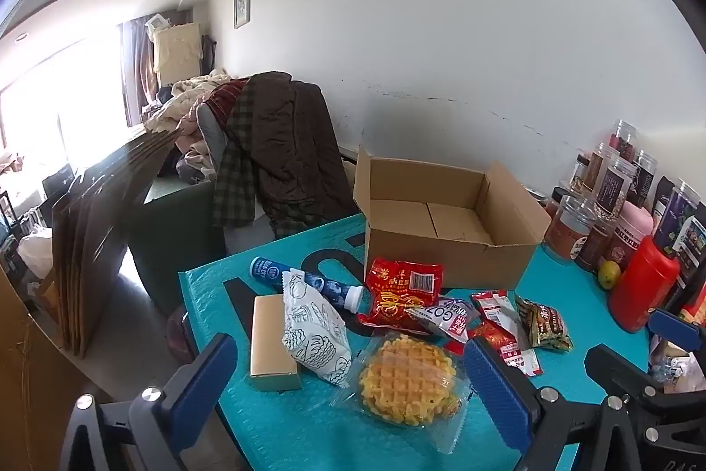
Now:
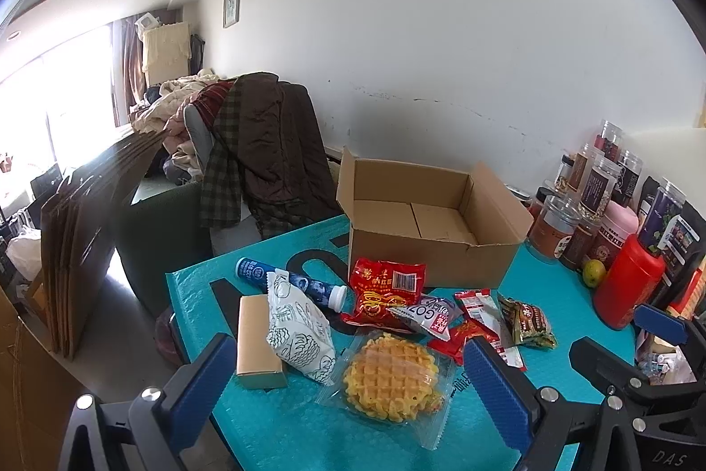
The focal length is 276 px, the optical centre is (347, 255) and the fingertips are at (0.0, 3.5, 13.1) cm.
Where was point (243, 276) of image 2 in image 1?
[257, 275]
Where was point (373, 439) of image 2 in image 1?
[388, 442]
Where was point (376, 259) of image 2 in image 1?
[393, 260]
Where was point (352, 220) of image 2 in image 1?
[369, 220]
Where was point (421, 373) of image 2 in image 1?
[438, 376]
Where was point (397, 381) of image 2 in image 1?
[414, 384]
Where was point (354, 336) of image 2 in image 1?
[371, 337]
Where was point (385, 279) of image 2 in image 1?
[403, 279]
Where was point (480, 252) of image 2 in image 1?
[498, 252]
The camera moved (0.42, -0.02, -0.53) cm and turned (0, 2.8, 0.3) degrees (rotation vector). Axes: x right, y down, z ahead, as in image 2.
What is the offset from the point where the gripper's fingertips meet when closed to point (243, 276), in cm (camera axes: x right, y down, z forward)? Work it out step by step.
Same point in image 1: (257, 275)
Lens distortion: small
Without the rotation = (257, 275) rotated by (0, -2.8, -0.3) degrees = (242, 276)
Disparity in x = 242 - 243 = -1 px, too small to triangulate
Depth ≈ 34.2 cm
Right of the camera ≈ -13.6 cm
Down from the camera ≈ 2.7 cm
Offset = (right, down, depth) - fingertips = (-13.6, 2.7, 34.2) - (0.0, 3.5, 13.1) = (-13.6, -0.8, 21.1) cm
If I closed now, would that point be between the fingertips? no
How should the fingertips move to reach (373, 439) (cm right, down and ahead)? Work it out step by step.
Same point in image 1: (388, 442)
Lens distortion: too large to triangulate
Depth ≈ 21.3 cm
Right of the camera ≈ 2.4 cm
Down from the camera ≈ 17.0 cm
Offset = (right, down, depth) - fingertips = (2.4, 17.0, 21.3) - (0.0, 3.5, 13.1) = (2.4, 13.5, 8.2) cm
If I closed now, would that point be between the fingertips? no
